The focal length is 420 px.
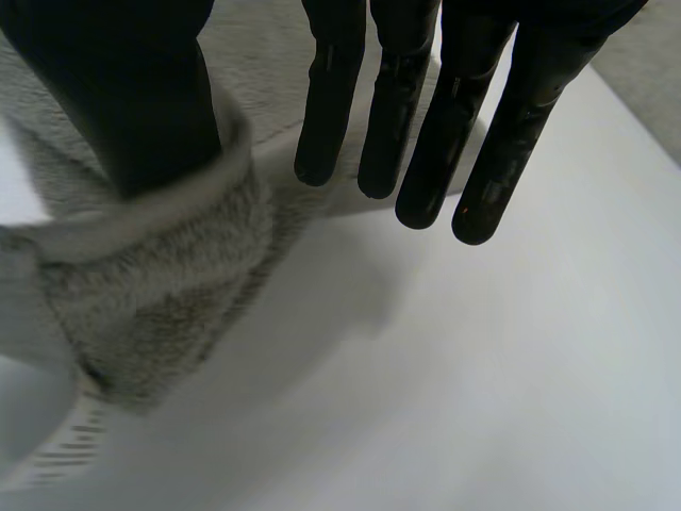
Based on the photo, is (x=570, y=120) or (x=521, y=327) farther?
(x=570, y=120)

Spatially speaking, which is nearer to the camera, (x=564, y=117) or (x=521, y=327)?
(x=521, y=327)

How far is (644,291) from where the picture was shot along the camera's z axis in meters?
0.428

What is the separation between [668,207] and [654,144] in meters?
0.103

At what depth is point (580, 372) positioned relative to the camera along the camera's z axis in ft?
1.174

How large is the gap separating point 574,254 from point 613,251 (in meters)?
0.060

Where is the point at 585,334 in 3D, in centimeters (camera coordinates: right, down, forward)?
(22.6, 7.5, 37.7)

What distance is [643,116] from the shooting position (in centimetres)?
55.8

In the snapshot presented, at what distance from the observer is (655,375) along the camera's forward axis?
386mm

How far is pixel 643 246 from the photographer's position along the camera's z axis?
0.456m

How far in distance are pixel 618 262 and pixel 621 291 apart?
0.108 ft

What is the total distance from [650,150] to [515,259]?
32.4cm

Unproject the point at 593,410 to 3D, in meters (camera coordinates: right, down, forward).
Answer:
(0.213, 0.132, 0.345)

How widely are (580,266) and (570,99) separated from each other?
238 millimetres

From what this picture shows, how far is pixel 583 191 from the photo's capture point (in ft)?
1.503

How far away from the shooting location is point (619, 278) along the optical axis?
1.387 feet

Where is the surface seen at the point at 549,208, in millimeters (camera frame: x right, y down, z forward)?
(218, -45, 427)

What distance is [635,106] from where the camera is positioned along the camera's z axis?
0.559 meters

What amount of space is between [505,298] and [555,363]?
6.8 centimetres

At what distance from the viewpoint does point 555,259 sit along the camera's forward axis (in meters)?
0.401

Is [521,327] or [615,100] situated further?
[615,100]
